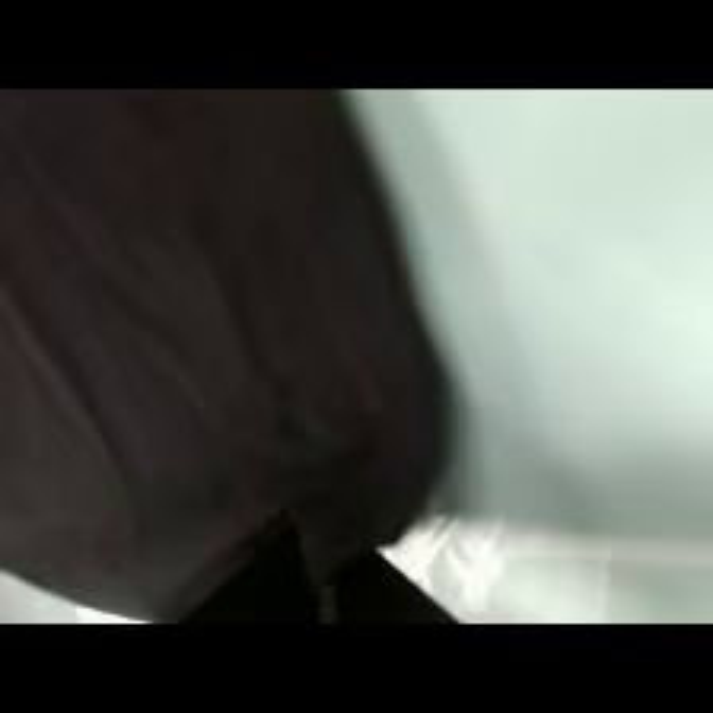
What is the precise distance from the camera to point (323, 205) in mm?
142

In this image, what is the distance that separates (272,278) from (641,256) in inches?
2.99

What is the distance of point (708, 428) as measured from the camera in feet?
0.386

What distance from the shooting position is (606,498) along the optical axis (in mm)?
137

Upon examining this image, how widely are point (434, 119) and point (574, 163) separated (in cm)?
2.5

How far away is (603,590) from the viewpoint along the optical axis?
6.00 inches

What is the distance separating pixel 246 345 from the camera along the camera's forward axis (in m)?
0.171

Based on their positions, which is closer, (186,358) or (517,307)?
(517,307)

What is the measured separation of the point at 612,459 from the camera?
132mm

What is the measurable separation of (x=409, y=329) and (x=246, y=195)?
4.4 centimetres

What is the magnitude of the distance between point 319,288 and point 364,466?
4.5cm

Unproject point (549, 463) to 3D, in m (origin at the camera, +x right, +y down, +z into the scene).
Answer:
(0.046, 0.013, 0.141)

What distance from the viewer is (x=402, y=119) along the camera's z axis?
0.407ft

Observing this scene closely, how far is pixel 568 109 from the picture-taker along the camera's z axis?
10.7cm

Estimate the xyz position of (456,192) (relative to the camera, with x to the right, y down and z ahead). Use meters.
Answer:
(0.025, -0.035, 0.124)

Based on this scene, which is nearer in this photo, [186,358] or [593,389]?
[593,389]

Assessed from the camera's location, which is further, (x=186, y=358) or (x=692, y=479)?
(x=186, y=358)

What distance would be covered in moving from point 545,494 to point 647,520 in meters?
0.020

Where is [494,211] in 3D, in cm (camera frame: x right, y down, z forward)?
(3.1, -3.1, 12.2)

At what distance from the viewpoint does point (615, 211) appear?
0.353 feet

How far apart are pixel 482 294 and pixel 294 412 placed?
59 millimetres
